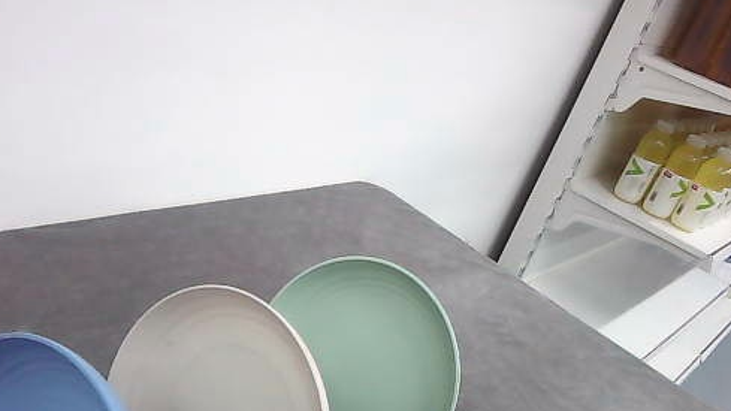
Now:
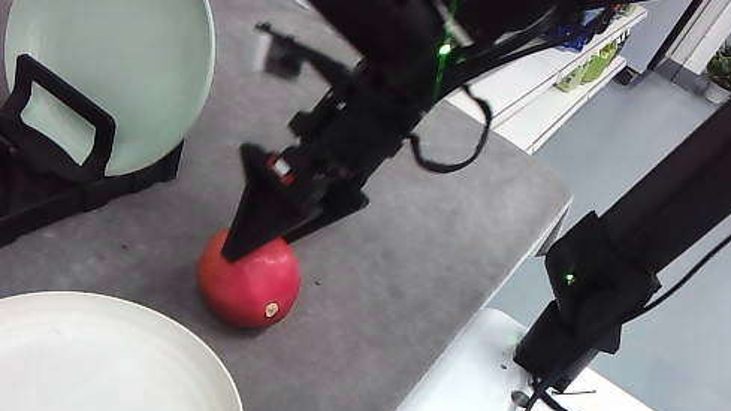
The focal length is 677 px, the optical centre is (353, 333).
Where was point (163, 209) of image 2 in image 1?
out of view
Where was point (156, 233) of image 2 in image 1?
out of view
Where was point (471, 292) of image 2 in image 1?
out of view
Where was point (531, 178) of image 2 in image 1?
out of view
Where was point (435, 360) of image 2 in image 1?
out of view
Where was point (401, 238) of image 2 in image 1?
out of view
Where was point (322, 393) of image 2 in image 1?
out of view
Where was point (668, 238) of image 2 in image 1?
out of view
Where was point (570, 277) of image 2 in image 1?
out of view
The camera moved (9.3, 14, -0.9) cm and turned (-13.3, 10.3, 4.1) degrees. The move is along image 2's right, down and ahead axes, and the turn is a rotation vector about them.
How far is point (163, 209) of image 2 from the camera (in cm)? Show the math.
Same point in image 1: out of view, so can't triangulate
Depth by eye ≈ 61.6 cm
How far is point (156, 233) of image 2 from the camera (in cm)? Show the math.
Same point in image 1: out of view, so can't triangulate
Depth by eye ≈ 59.1 cm
